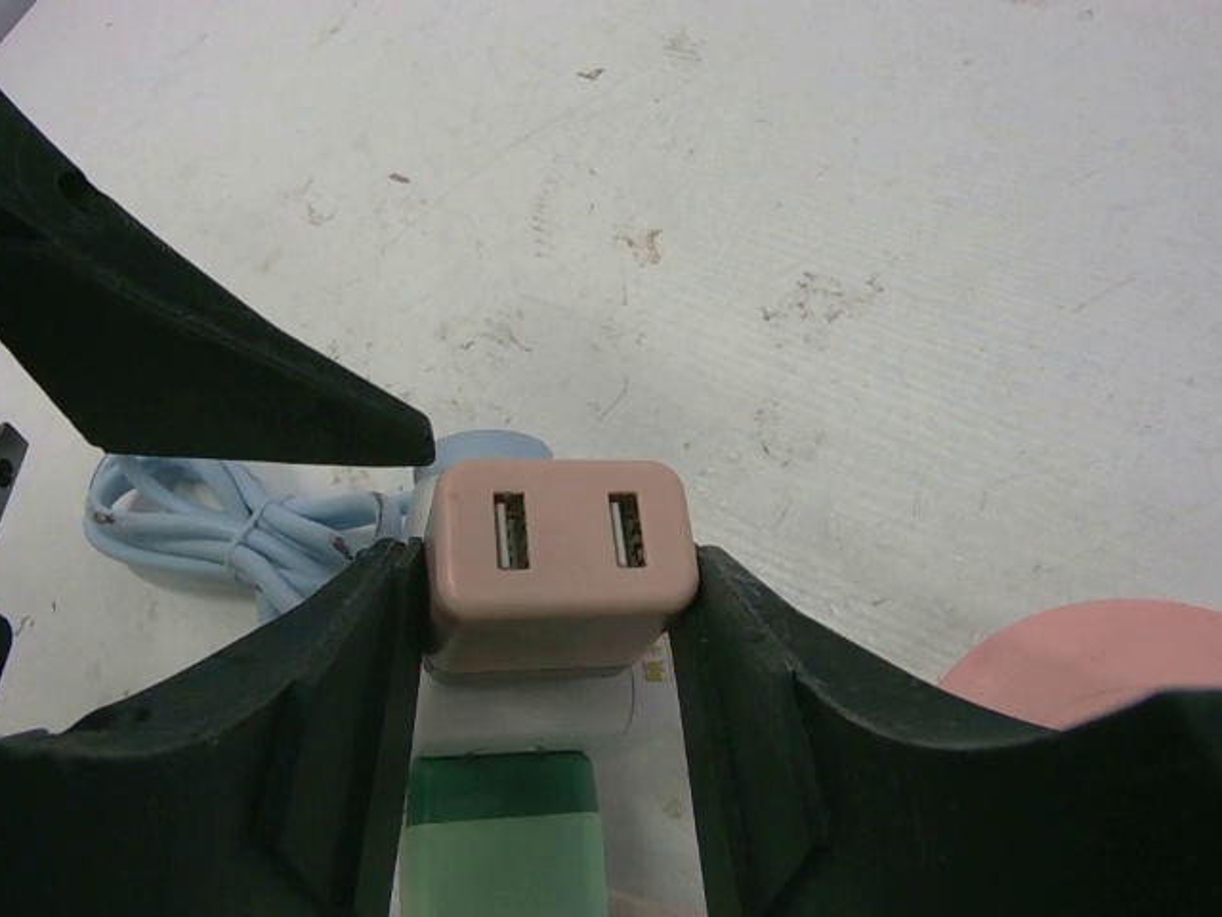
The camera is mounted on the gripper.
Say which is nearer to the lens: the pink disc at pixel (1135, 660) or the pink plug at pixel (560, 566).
The pink plug.

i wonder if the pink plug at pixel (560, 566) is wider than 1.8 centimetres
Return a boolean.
True

